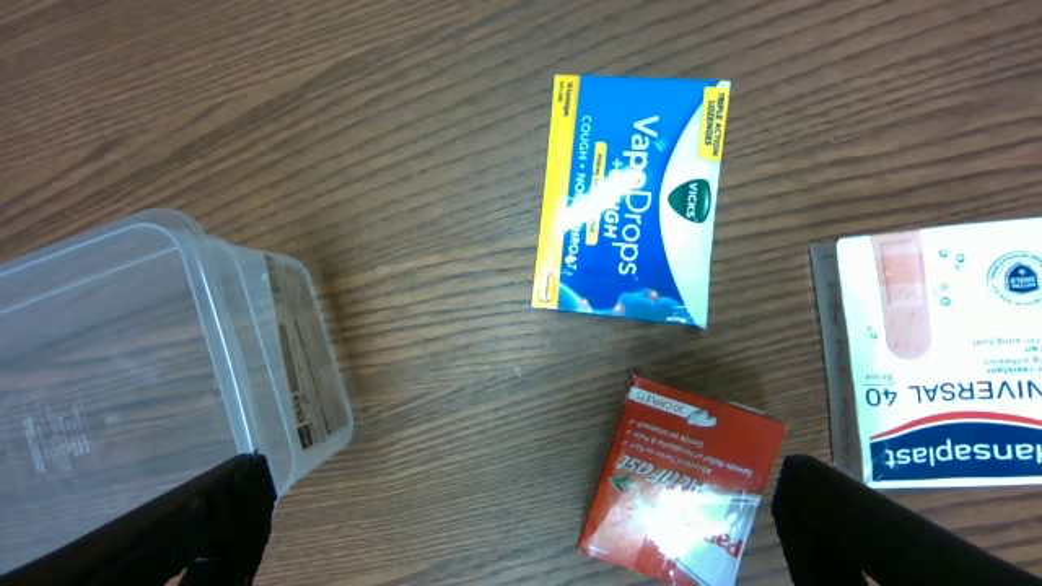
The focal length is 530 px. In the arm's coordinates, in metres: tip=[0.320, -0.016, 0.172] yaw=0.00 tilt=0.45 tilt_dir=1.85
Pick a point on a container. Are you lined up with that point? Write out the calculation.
Container: pixel (171, 373)
Going straight down, the gripper lands at: (563, 358)
Error right in the picture: about -0.231 m
Error up in the picture: about -0.015 m
Picture right, in the arm's axes = (cos(yaw), sin(yaw)) = (cos(0.00), sin(0.00)) = (1.000, 0.000)
Picture up, in the arm's axes = (-sin(yaw), cos(yaw)) = (0.000, 1.000)
Move = error right * picture right + error up * picture up = -0.231 * (1.000, 0.000) + (-0.015) * (0.000, 1.000) = (-0.231, -0.015) m
Target = tip + move = (0.320, -0.016) + (-0.231, -0.015) = (0.089, -0.031) m
Length of the move = sqrt((-0.231)^2 + (-0.015)^2) = 0.231 m
Lined up (within 0.02 m)? 0.231 >= 0.02, so no
